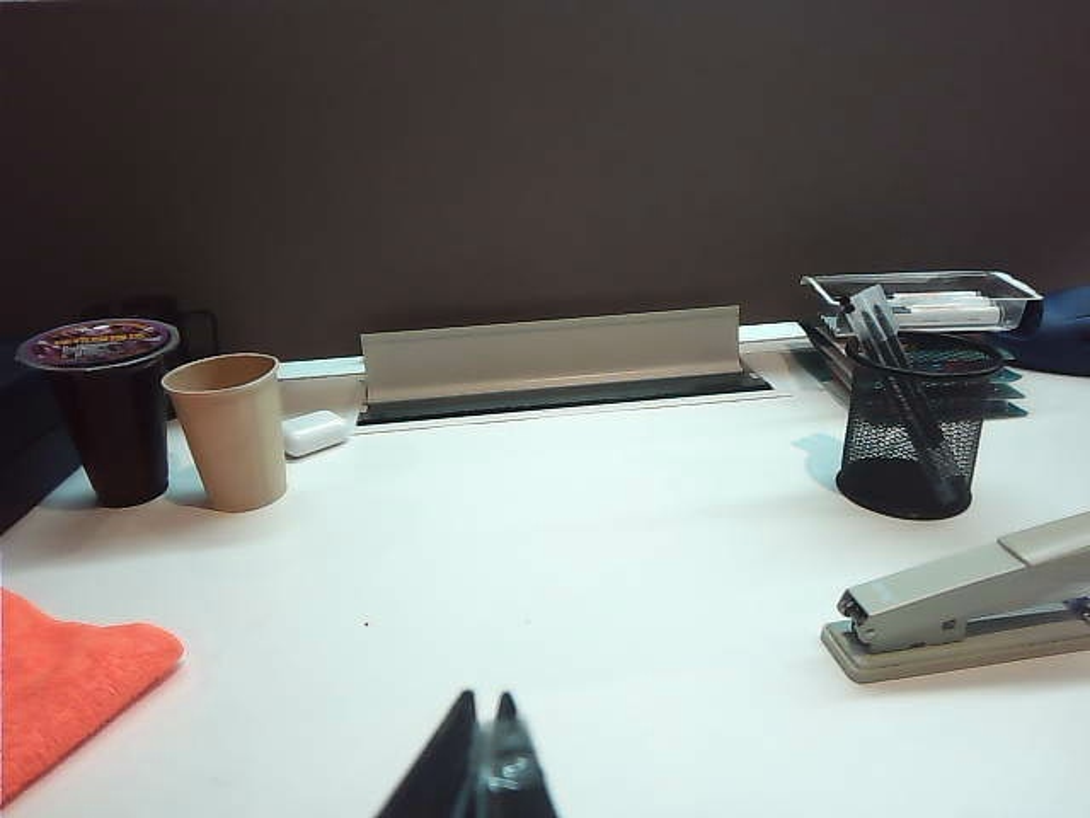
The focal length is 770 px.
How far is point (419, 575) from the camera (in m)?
0.457
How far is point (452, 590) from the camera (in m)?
0.441
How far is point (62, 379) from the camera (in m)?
0.497
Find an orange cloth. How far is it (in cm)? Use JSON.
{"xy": [70, 673], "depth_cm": 35.9}
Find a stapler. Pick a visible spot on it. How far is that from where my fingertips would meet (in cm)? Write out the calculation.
Where the fingertips would meet: pixel (484, 721), depth ≈ 9.5 cm
Stapler: pixel (1005, 600), depth ≈ 36.3 cm
Ahead = object depth − fingertip depth = 36.3 − 9.5 = 26.8 cm
Right of the fingertips ≈ 21.7 cm
Down from the fingertips ≈ 5.1 cm
Straight-line distance = √(ahead² + right² + down²) = √(26.8² + 21.7² + 5.1²) = 34.9 cm
